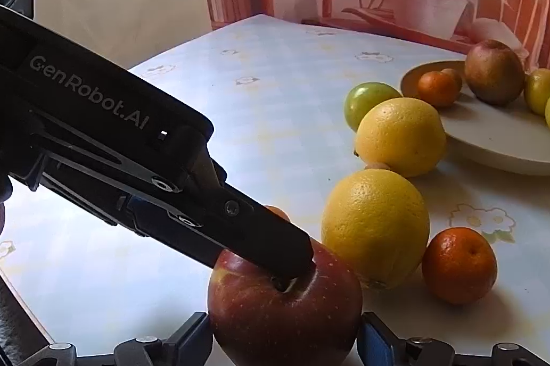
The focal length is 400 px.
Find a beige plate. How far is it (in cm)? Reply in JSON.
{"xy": [511, 139], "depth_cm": 29.3}
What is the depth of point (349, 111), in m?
0.297
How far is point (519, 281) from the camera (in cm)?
19.8
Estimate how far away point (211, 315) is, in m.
0.129
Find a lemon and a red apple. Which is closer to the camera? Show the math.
Lemon: pixel (375, 223), depth ~ 17.6 cm
Red apple: pixel (286, 338), depth ~ 11.8 cm
Depths: 11.8 < 17.6
Answer: red apple
